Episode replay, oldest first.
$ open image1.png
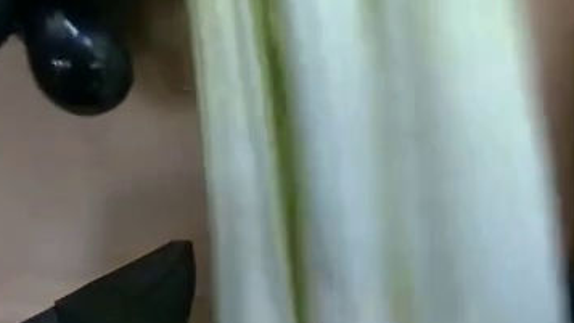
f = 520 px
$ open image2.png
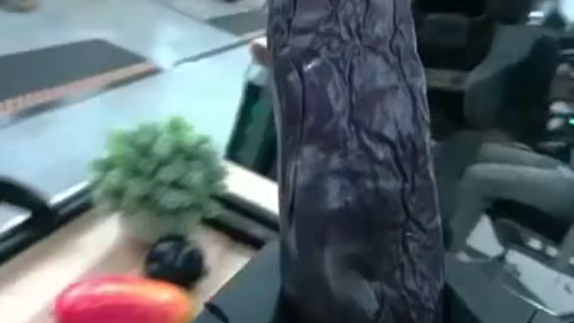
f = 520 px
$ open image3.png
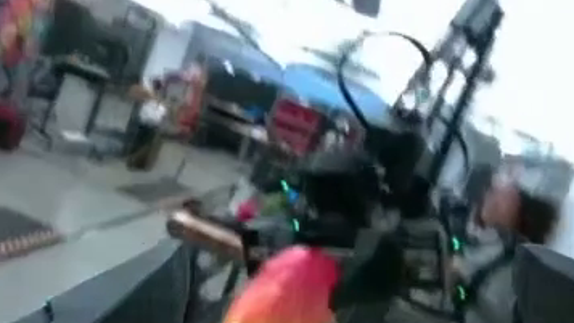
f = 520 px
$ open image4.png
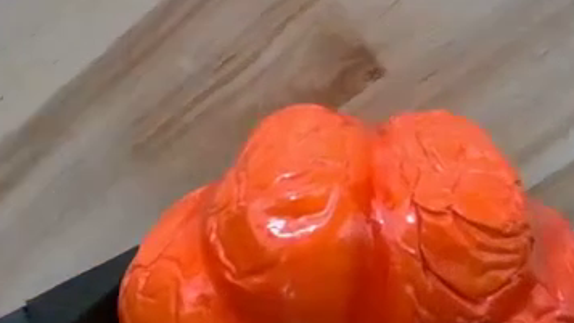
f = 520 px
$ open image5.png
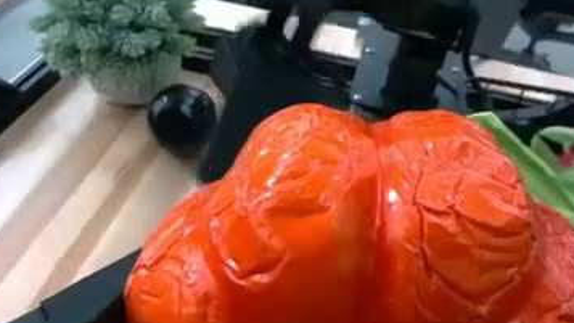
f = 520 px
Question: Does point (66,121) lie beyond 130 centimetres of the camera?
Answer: nope

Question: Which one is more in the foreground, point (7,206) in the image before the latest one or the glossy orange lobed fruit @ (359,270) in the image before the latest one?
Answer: the glossy orange lobed fruit @ (359,270) in the image before the latest one

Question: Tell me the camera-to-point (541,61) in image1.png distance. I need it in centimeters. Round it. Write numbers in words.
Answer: twelve centimetres

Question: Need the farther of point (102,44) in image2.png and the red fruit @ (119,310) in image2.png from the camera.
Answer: point (102,44) in image2.png

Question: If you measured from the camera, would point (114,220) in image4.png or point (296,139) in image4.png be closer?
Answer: point (296,139) in image4.png

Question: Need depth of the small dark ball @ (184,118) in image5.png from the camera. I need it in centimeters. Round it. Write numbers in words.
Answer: forty-six centimetres

